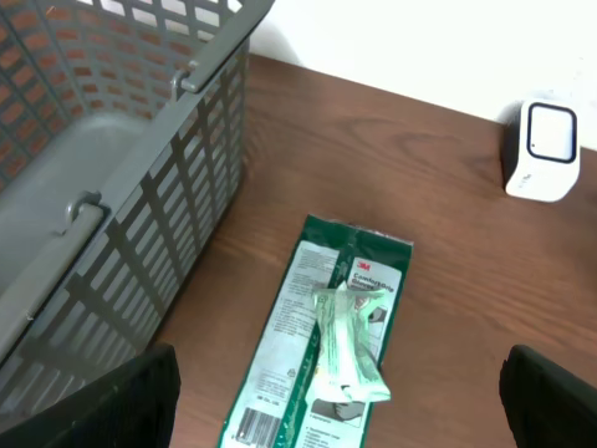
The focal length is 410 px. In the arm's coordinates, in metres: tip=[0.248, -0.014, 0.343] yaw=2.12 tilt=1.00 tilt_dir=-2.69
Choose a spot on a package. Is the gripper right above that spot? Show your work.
Package: pixel (277, 418)
Where the gripper would land: (280, 441)
Gap right in the image: about -0.005 m
Gap up in the image: about 0.019 m
Image right, in the arm's axes = (cos(yaw), sin(yaw)) = (cos(2.12), sin(2.12)) = (-0.522, 0.853)
Image up, in the arm's axes = (-sin(yaw), cos(yaw)) = (-0.853, -0.522)
Move = gap right * image right + gap up * image up = -0.005 * (-0.522, 0.853) + 0.019 * (-0.853, -0.522) = (-0.014, -0.014) m
New position = tip + move = (0.248, -0.014) + (-0.014, -0.014) = (0.234, -0.028) m
Distance to move = sqrt((-0.014)^2 + (-0.014)^2) = 0.01980 m
Lined up (within 0.02 m)? 0.01980 < 0.02, so yes
